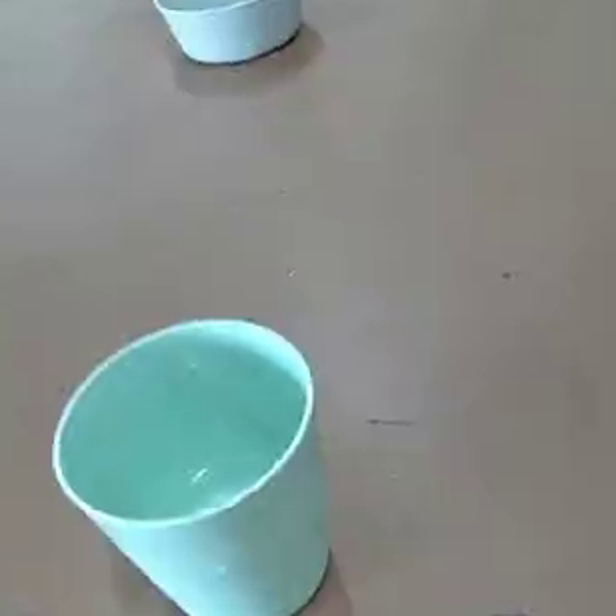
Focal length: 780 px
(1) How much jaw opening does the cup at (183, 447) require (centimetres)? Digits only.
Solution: 9.8
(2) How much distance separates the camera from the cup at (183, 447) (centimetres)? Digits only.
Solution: 27.6
